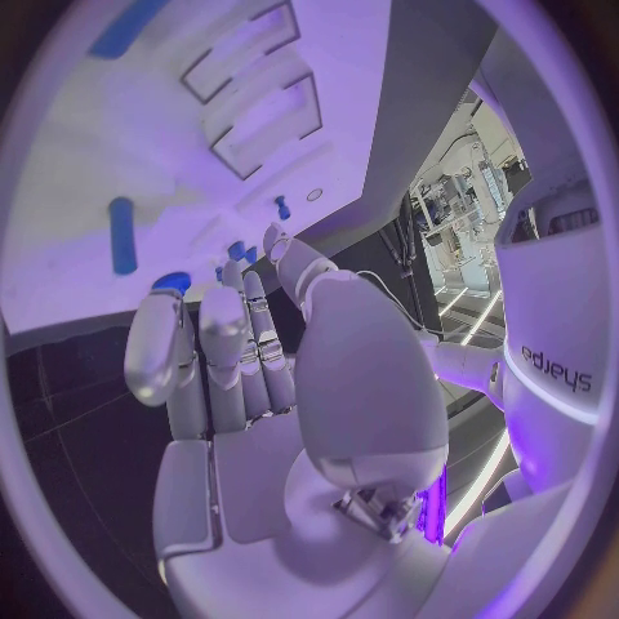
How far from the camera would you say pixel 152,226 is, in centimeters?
~11.3 centimeters

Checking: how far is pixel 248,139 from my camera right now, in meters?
~0.084 meters

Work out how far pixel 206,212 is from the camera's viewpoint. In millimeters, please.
~142 millimeters

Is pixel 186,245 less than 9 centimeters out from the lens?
No

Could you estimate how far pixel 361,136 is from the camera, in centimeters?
~14.0 centimeters

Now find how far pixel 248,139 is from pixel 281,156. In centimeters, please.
~5.1 centimeters

